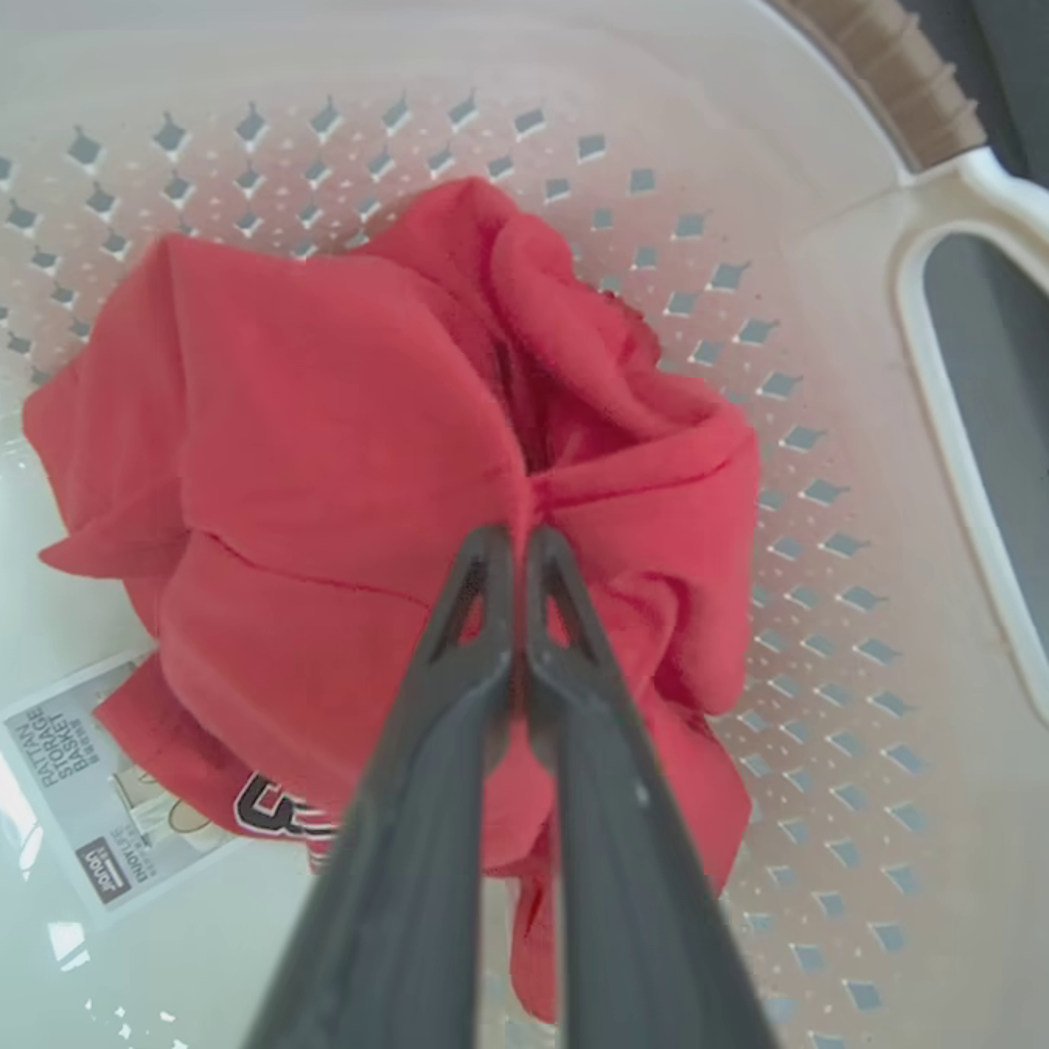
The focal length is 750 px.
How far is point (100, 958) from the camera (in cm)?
19.7
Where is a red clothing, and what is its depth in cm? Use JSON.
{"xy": [328, 409], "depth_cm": 11.9}
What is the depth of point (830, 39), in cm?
11.5
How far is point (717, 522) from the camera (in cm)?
12.8
